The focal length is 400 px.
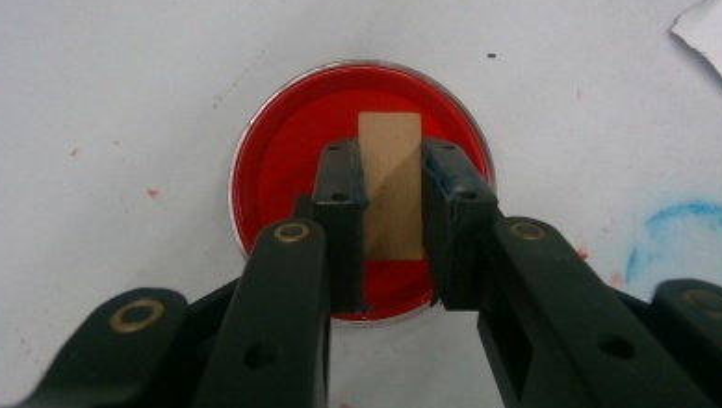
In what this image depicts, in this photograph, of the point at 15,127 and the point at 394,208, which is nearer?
the point at 394,208

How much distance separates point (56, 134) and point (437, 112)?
133mm

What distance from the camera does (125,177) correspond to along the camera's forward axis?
140 mm

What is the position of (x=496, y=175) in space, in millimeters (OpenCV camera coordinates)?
(44, -9, 130)

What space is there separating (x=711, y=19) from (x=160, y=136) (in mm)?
186

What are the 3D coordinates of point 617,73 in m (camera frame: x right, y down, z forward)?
(0.084, -0.043, 0.128)

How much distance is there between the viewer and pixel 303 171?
12.4 cm

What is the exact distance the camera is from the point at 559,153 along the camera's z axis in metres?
0.129

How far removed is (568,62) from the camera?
0.426 feet

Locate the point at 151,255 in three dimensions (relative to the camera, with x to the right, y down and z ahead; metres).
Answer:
(-0.071, 0.017, 0.138)

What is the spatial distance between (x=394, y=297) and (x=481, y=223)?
1.82 inches

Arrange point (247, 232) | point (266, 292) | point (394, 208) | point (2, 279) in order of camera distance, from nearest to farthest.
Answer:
point (266, 292) < point (394, 208) < point (247, 232) < point (2, 279)

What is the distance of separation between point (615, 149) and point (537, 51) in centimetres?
4.1

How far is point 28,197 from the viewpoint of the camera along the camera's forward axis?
14.3 cm

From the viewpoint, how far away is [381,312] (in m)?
0.116

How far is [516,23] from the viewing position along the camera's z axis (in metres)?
0.132

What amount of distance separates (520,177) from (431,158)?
5.0 cm

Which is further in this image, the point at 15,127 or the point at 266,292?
the point at 15,127

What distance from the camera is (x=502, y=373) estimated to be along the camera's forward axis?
74 mm

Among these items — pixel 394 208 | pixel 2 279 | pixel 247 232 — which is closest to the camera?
pixel 394 208

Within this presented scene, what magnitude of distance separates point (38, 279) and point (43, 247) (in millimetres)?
11

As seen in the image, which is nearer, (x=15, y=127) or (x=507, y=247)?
(x=507, y=247)

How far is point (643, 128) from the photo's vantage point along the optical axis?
0.417 feet
